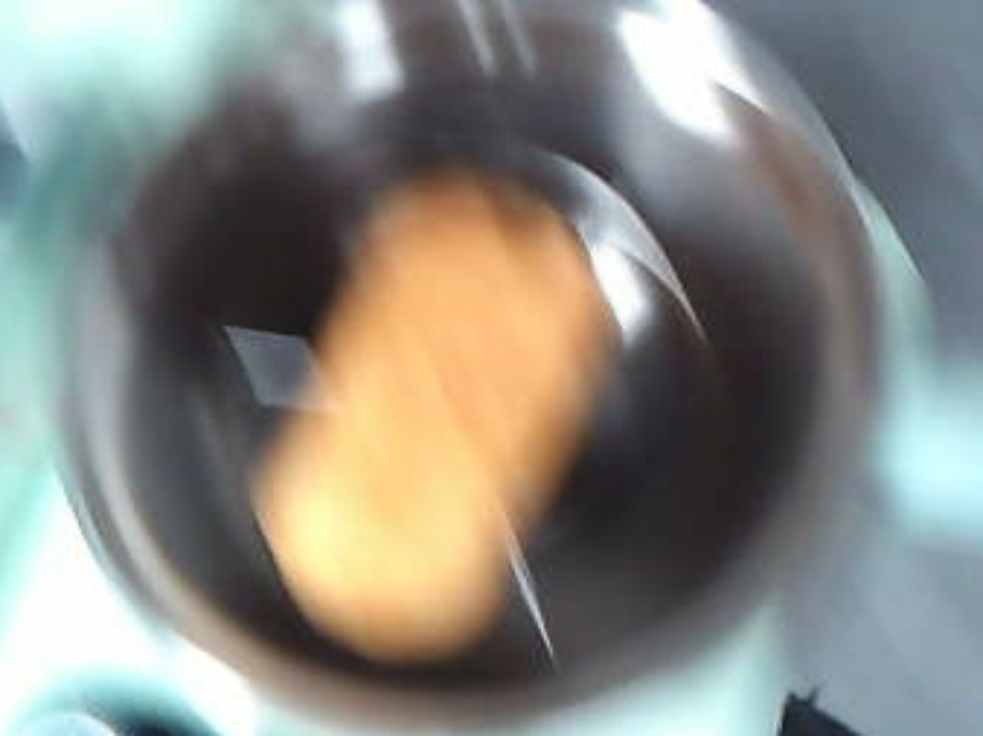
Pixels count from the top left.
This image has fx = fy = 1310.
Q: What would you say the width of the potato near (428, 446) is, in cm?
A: Probably around 5.3 centimetres.
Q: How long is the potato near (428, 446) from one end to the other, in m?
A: My estimate is 0.093 metres.
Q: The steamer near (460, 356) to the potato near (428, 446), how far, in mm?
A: Estimated: 18 millimetres.
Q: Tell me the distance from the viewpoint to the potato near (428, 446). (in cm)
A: The potato near (428, 446) sits about 24.4 centimetres away.
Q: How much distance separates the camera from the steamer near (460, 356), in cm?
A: That's 24.5 centimetres.
